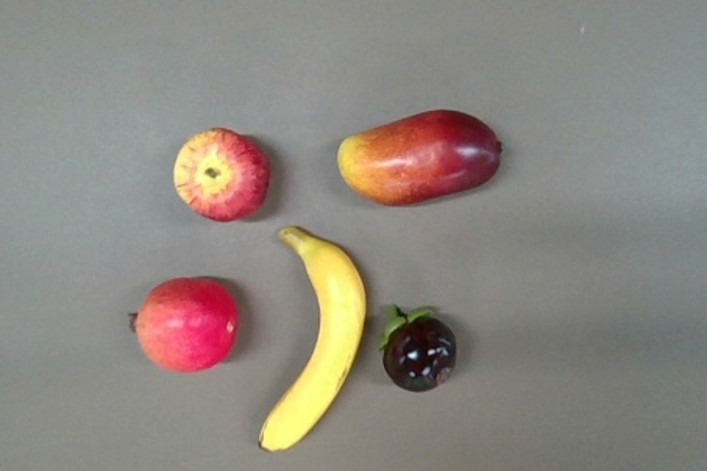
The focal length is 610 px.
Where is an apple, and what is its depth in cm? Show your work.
Pixel: (222, 169)
Edges: (177, 160), (266, 189)
Span in pixels = √((266 - 177)² + (189 - 160)²) = 94 px
Actual span ≈ 6.8 cm
Distance from the camera = focal length × actual span / span in pixels = 610 × 6.8 / 94 = 44.1 cm
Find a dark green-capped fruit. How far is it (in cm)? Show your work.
Pixel: (415, 343)
Edges: (415, 391), (420, 308)
Span in pixels = √((420 - 415)² + (391 - 308)²) = 83 px
Actual span ≈ 6.5 cm
Distance from the camera = focal length × actual span / span in pixels = 610 × 6.5 / 83 = 47.8 cm
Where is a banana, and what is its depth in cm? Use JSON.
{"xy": [336, 281], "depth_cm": 48.2}
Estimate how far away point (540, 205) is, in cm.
49.0
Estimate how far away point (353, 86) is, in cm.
48.6
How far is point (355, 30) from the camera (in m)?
0.478
